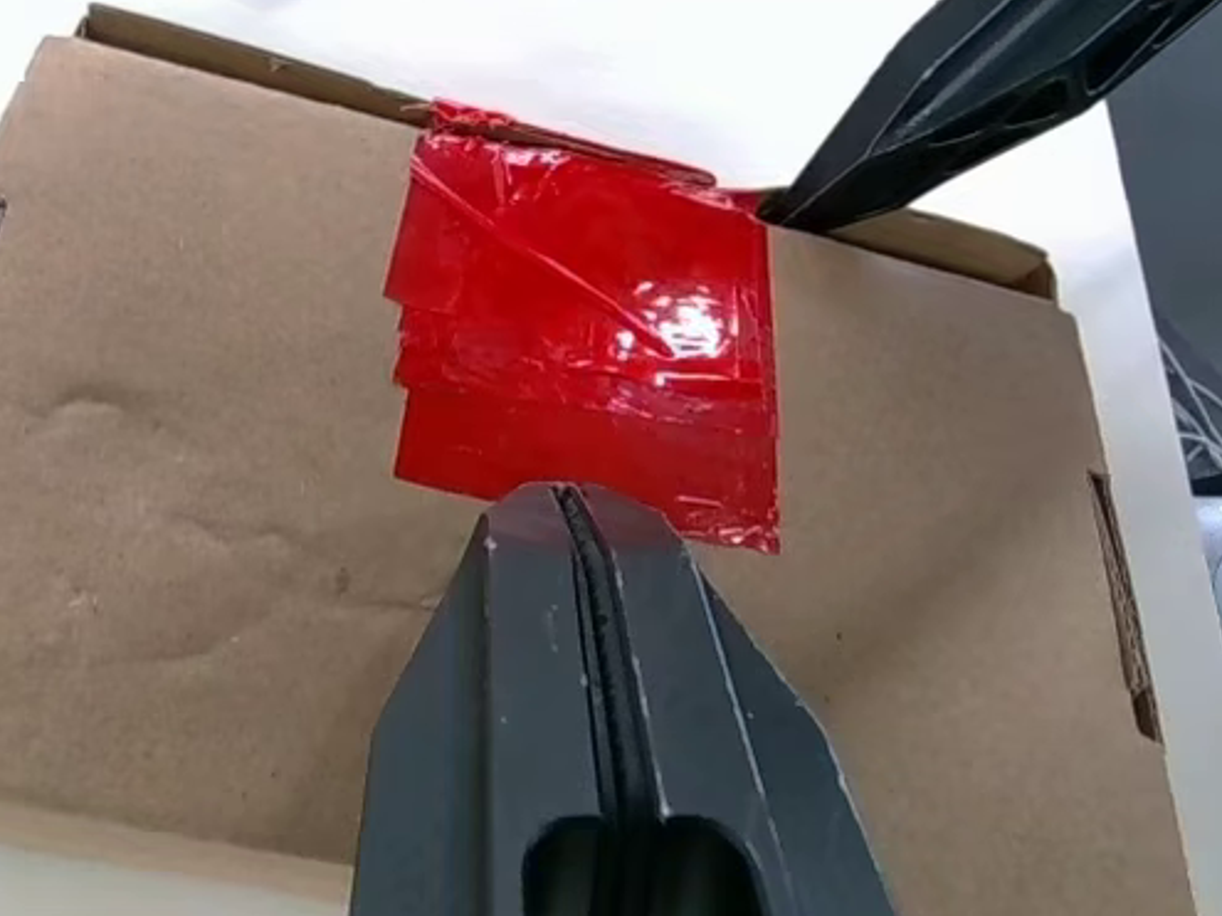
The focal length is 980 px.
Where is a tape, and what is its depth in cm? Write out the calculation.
Position in the image: (583, 341)
Edges: (387, 286), (774, 362)
Size in pixels = sqrt((774 - 387)^2 + (362 - 286)^2) = 394 px
True size ≈ 5.0 cm
Distance from the camera = focal length * true size / size in pixels = 980 * 5.0 / 394 = 12.4 cm
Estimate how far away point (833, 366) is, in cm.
12.7
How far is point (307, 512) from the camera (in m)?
0.100
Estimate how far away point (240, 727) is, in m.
0.091
